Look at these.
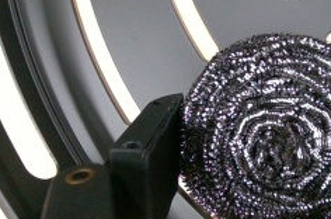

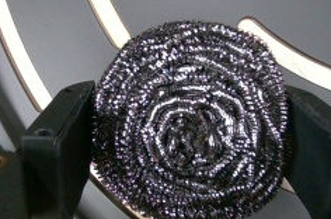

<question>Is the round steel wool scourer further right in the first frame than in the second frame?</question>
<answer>yes</answer>
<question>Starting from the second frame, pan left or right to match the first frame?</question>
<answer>left</answer>
